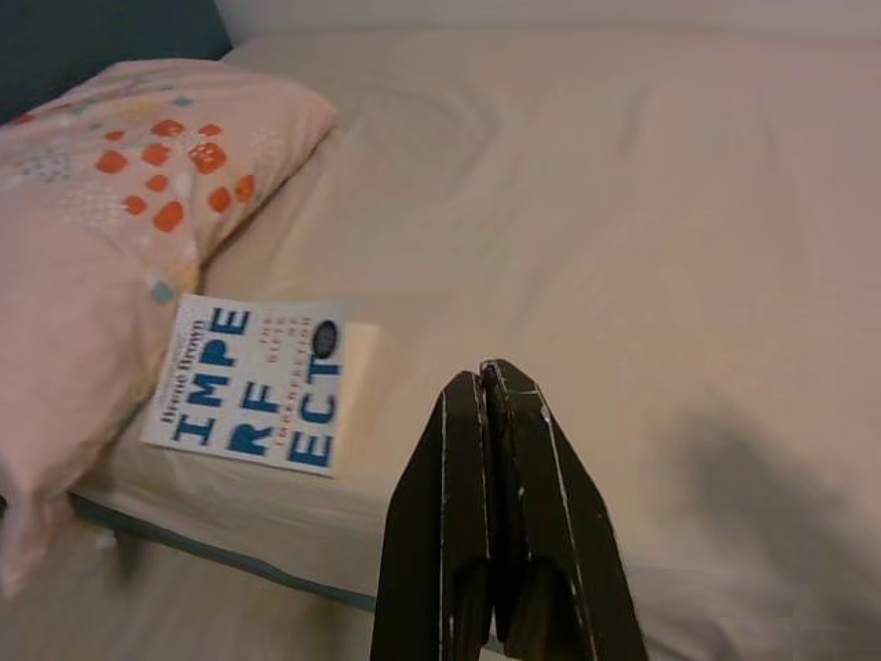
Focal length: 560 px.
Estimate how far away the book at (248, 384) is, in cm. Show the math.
Actual size ≈ 14.1 cm
Opposite edges: (235, 459), (264, 303)
Apparent size = √((264 − 235)² + (459 − 303)²) = 159 px
Depth = focal length × actual size / apparent size = 560 × 14.1 / 159 = 49.7 cm
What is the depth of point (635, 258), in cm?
54.4
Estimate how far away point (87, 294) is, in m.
0.486
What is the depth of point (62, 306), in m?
0.470
